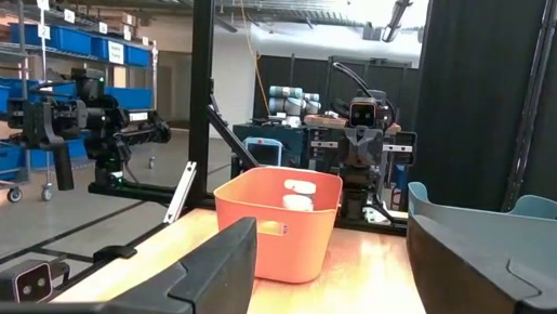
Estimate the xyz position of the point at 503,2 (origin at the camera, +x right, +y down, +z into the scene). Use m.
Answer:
(0.890, -0.610, 1.353)

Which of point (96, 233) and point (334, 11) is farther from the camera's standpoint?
point (334, 11)

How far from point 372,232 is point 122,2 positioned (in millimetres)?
5238

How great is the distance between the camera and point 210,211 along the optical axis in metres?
0.805

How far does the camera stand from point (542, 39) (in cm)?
126.3

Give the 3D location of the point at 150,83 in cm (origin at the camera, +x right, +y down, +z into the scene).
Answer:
(-171.2, -98.0, 486.4)

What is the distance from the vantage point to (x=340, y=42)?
5.091 m

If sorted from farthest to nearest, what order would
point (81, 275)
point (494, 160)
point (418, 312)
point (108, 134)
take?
1. point (494, 160)
2. point (108, 134)
3. point (81, 275)
4. point (418, 312)

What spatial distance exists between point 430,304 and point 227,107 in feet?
17.536

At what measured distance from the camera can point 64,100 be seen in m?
0.719

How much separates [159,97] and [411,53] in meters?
3.651

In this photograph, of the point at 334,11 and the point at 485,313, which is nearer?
the point at 485,313

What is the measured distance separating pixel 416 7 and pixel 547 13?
12.417 feet

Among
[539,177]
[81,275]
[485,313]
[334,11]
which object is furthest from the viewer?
[334,11]

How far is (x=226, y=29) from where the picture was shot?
5.206 metres

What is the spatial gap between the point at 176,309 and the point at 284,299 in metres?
0.442

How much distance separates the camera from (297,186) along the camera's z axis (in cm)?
73.6

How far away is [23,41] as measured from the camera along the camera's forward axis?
321.7 centimetres

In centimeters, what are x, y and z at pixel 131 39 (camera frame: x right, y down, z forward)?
(-185.6, -148.4, 459.5)

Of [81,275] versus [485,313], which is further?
[81,275]

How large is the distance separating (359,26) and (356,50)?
32.2cm

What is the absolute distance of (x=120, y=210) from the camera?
10.612ft

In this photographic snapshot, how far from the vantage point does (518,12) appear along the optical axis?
1.318 meters
